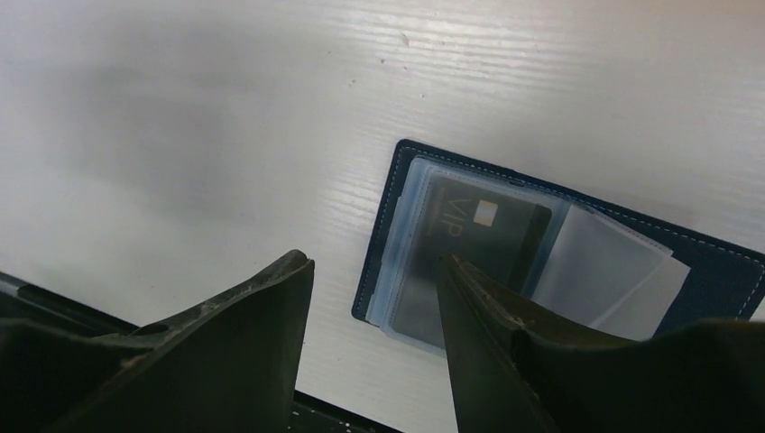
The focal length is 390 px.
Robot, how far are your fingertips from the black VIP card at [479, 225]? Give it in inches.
2.4 inches

